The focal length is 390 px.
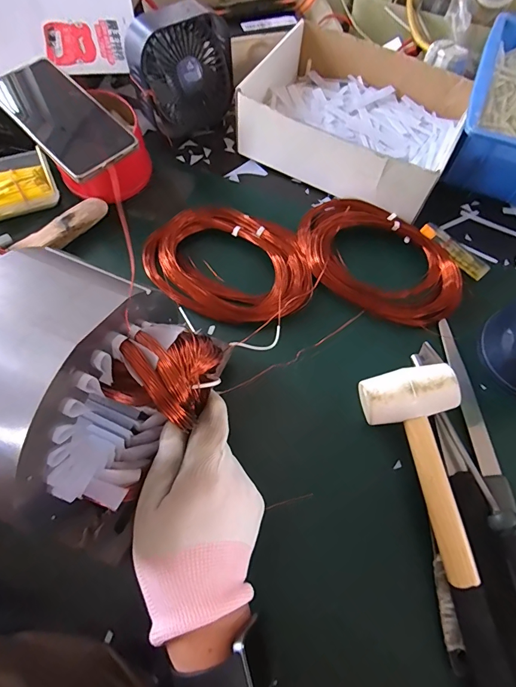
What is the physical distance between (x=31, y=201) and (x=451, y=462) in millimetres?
511

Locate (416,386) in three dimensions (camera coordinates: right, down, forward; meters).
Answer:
(0.135, 0.037, 0.326)

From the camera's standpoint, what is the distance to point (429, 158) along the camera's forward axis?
46.1cm

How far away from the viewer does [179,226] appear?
43.3 centimetres

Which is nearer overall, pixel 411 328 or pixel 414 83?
pixel 411 328

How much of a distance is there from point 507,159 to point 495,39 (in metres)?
0.166

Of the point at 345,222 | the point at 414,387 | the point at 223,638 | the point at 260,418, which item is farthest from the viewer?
the point at 345,222

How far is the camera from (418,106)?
502mm

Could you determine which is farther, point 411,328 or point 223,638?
point 411,328

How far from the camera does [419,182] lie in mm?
411

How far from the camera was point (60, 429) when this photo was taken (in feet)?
0.614

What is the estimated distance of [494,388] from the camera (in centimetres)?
38.1

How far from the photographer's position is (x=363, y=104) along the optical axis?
0.494 meters

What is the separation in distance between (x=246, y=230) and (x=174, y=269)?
0.090 meters

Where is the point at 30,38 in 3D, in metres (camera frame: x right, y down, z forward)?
(-0.264, -0.354, 0.465)

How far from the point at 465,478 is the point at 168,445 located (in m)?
0.258

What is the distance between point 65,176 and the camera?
1.560ft

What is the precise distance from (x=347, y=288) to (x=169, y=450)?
0.836 ft

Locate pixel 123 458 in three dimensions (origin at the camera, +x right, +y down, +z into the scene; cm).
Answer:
(-9.2, 7.9, 26.6)

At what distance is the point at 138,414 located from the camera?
0.282 meters

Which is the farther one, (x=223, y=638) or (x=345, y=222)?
(x=345, y=222)

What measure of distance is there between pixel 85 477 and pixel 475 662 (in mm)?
308

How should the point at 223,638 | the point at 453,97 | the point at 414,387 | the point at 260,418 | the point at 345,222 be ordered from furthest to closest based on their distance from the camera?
the point at 453,97 > the point at 345,222 > the point at 260,418 > the point at 414,387 > the point at 223,638
